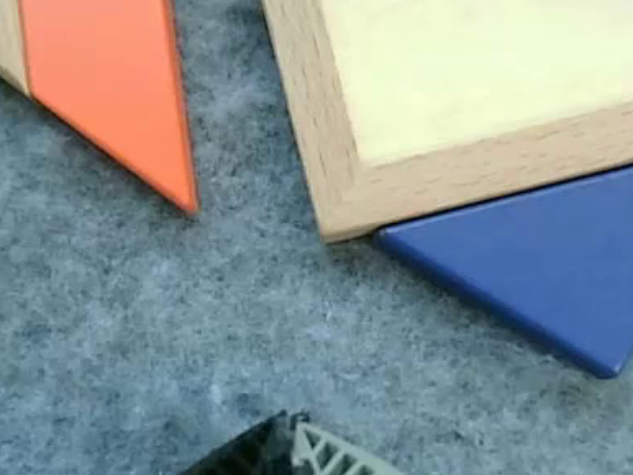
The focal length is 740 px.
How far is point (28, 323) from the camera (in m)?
0.13
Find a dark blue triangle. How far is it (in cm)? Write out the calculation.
Location: (571, 254)
Edge pixels: (561, 184), (609, 377)
Span in pixels = √((609 − 561)² + (377 − 184)²) = 199 px
Real span ≈ 3.3 cm
Distance = focal length × real span ÷ span in pixels = 740 × 3.3 ÷ 199 = 12.3 cm
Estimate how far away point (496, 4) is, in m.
0.13
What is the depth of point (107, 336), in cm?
13.4
